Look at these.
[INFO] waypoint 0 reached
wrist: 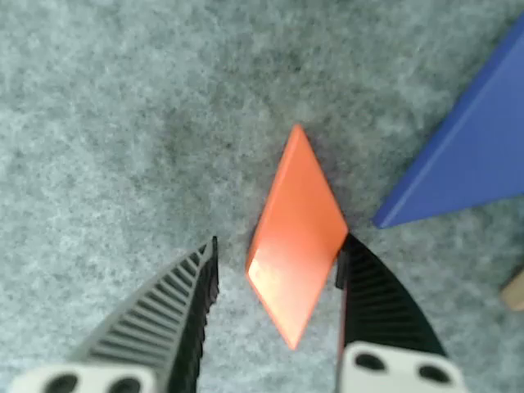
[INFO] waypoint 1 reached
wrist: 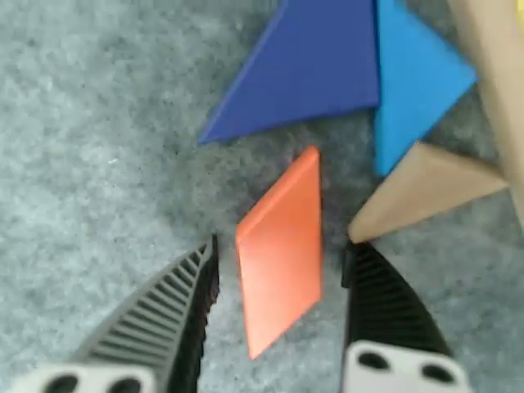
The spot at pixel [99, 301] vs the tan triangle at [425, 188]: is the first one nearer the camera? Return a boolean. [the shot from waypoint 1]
False
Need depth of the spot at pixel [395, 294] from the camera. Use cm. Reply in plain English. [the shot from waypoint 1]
About 9.2 cm from the camera.
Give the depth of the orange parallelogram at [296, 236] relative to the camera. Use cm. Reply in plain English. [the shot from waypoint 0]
I'd estimate 10.3 cm.
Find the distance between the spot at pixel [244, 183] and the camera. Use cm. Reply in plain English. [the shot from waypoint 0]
It's roughly 10.5 cm from the lens.
